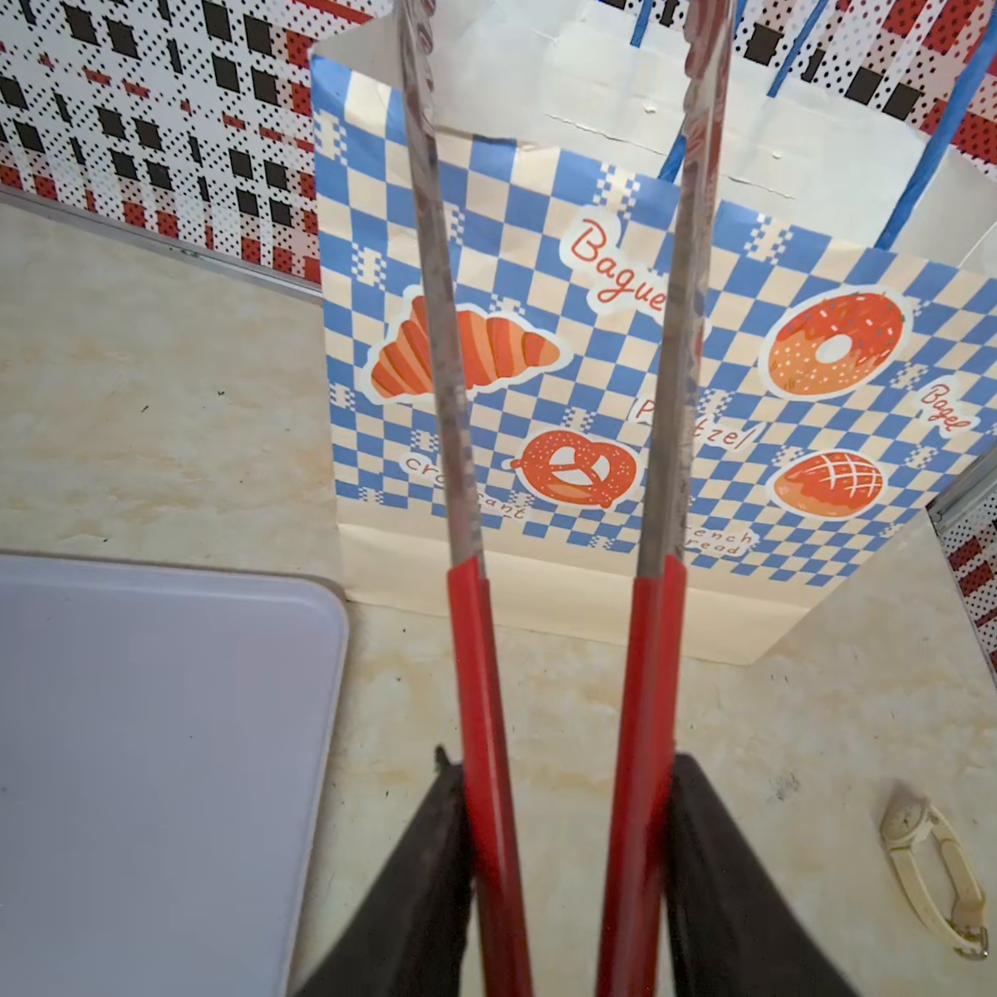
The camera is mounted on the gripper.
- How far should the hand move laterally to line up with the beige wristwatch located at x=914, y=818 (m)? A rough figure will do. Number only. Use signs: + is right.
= +0.21
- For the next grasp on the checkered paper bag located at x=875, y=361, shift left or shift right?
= right
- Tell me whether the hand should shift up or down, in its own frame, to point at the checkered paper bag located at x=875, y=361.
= up
